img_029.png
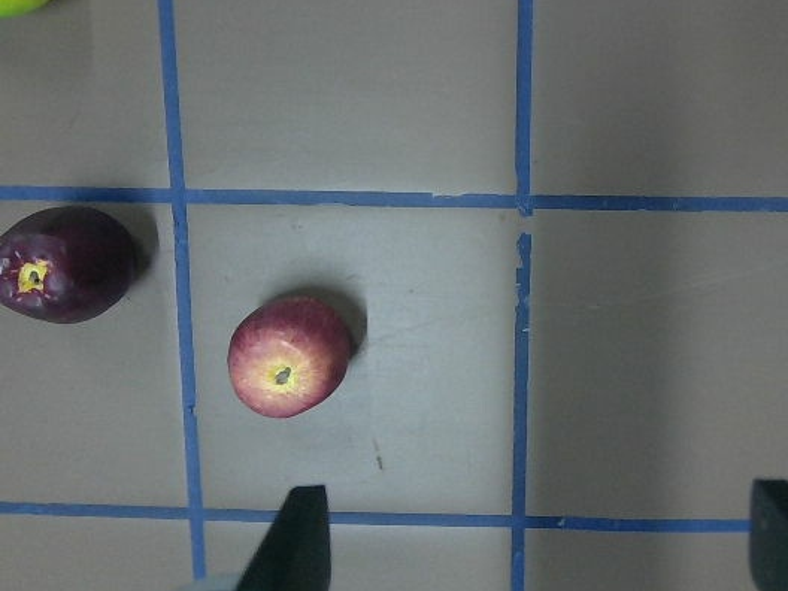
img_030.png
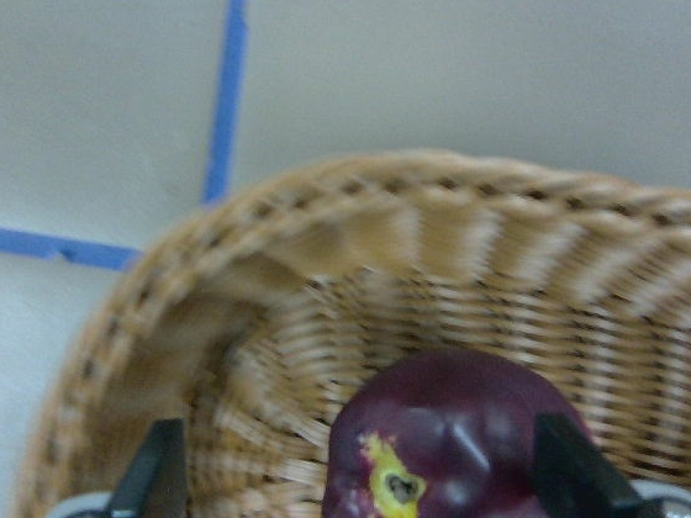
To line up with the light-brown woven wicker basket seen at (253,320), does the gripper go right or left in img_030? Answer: left
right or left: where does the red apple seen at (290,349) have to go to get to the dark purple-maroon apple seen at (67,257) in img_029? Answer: left
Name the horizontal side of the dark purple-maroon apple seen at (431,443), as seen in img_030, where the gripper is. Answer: left
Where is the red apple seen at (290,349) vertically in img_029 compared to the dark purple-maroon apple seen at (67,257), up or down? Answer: down
